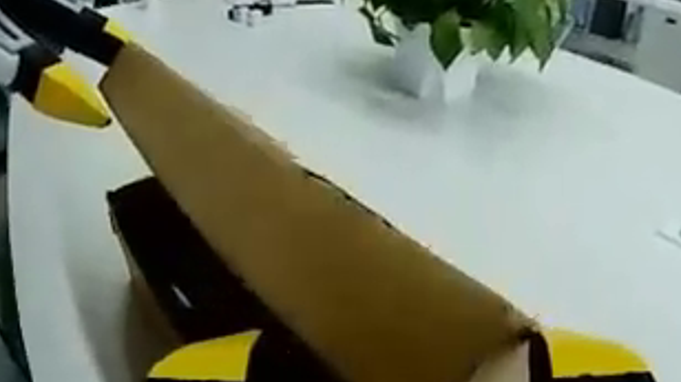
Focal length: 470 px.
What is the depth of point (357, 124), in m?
0.644
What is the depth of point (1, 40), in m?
0.185
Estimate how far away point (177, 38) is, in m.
0.983
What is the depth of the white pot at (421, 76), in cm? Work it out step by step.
Actual size ~ 13.7 cm
Edge pixels: (397, 48), (472, 85)
Apparent size = sqrt((472 - 397)**2 + (85 - 48)**2) = 84 px
Depth = focal length * actual size / apparent size = 470 * 13.7 / 84 = 76.7 cm
